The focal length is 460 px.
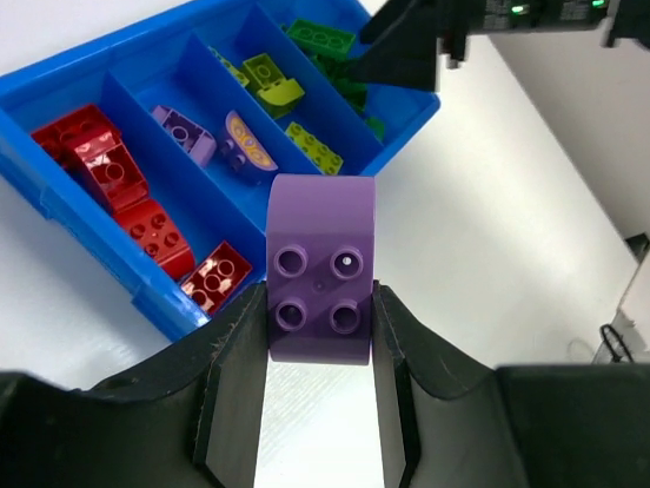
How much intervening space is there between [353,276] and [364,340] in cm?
2.1

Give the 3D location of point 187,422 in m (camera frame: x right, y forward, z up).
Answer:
(-0.019, 0.066, -0.025)

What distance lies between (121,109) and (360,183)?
27.2cm

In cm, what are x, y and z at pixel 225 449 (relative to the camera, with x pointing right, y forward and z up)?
(-1.9, 8.7, -3.8)

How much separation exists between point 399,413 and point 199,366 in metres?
0.036

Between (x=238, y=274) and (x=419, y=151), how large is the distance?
303 millimetres

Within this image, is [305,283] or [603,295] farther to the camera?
[603,295]

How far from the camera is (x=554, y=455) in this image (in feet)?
0.101

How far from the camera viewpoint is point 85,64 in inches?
12.05

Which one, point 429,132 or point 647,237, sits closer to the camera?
point 429,132

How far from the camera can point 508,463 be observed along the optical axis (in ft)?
0.126

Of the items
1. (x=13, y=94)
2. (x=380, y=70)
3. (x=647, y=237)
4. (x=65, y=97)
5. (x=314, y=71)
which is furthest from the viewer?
(x=647, y=237)

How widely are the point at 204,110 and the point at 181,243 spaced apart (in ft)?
0.482

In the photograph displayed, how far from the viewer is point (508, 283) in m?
0.559

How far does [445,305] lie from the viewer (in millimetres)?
495

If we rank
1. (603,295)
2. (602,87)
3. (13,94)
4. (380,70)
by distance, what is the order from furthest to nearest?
(602,87)
(603,295)
(380,70)
(13,94)

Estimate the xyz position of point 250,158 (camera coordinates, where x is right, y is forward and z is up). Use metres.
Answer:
(-0.063, 0.391, 0.072)

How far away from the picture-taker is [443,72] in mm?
643

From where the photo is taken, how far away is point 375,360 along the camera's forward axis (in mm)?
124

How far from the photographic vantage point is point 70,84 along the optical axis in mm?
311

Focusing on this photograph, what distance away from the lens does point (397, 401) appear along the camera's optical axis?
0.078 meters

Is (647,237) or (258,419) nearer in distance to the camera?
(258,419)

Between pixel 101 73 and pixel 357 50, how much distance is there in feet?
0.766
